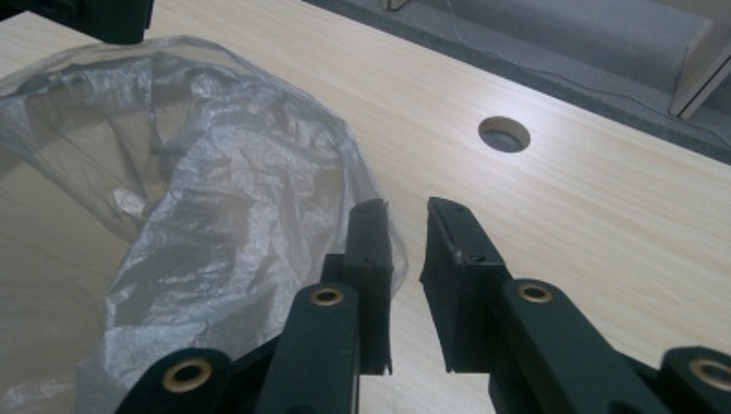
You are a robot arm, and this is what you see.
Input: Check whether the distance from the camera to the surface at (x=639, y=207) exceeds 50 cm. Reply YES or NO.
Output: NO
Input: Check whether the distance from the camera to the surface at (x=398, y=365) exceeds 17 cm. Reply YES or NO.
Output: YES
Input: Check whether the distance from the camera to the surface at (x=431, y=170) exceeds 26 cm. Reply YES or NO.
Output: YES
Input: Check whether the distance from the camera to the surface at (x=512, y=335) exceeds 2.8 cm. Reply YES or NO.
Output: YES
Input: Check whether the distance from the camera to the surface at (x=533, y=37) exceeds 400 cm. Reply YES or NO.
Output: NO
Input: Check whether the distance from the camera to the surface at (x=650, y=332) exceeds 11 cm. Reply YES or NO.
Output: YES
